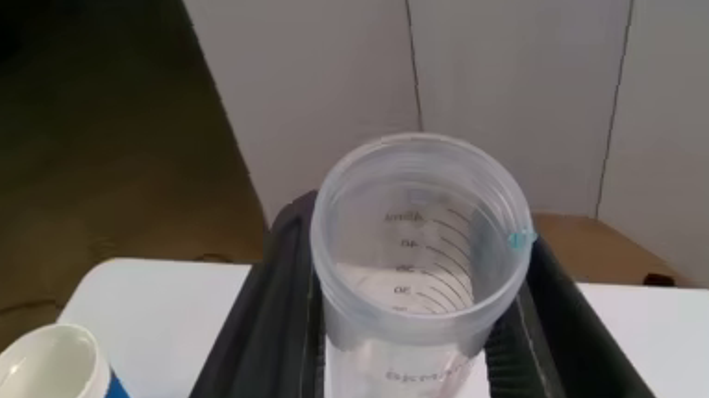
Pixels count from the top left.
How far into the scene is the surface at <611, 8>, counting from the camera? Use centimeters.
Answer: Around 107.6 centimeters.
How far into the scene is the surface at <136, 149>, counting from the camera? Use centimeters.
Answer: Around 205.6 centimeters.
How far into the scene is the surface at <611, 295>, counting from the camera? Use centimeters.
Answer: Around 43.8 centimeters.
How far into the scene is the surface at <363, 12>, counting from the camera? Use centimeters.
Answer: Around 113.7 centimeters.
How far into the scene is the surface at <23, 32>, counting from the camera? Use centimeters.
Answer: Around 291.8 centimeters.
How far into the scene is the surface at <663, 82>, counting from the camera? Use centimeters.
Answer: Around 107.7 centimeters.
